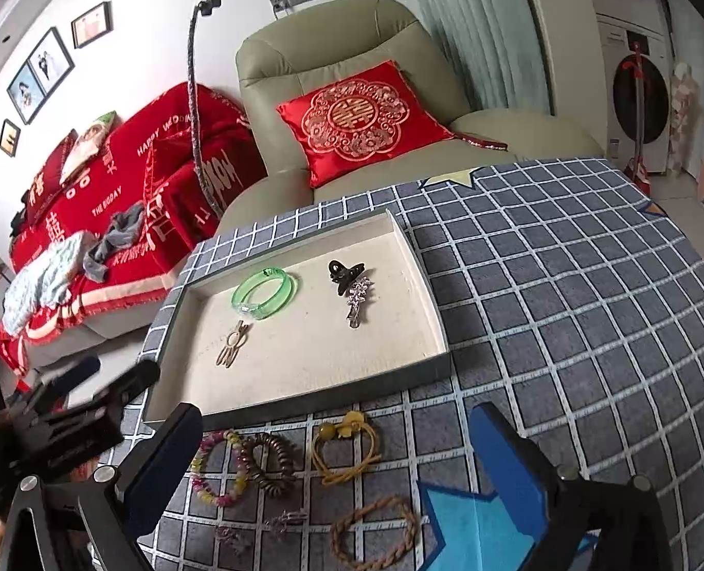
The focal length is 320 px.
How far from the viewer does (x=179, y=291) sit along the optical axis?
45.5 centimetres

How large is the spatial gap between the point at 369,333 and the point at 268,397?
0.107m

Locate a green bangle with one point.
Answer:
[265, 293]

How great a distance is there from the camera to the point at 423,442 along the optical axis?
196 mm

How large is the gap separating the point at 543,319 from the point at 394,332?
133mm

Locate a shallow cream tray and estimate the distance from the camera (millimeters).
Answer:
(426, 284), 260 millimeters

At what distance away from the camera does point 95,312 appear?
1065 mm

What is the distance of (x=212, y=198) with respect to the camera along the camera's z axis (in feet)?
2.621

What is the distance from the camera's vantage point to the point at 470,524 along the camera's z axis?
144 mm

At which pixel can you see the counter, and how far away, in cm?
(575, 300), 23.4 cm

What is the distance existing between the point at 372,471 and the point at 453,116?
1.101 m

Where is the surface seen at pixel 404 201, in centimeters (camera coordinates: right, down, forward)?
(7.3, -11.7, 42.6)

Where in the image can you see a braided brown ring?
(374, 533)

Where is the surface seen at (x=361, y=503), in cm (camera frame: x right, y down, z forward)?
(0.8, 14.5, 17.6)

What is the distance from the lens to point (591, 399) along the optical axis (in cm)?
17.0

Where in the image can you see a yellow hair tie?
(346, 446)

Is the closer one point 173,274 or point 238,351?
point 238,351

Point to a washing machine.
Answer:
(656, 107)

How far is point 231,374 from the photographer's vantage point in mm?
292

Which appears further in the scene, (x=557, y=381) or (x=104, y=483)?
(x=557, y=381)

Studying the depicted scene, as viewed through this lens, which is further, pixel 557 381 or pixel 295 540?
pixel 557 381

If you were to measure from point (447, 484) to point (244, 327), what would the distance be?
0.844 feet

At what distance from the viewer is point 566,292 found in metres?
0.242
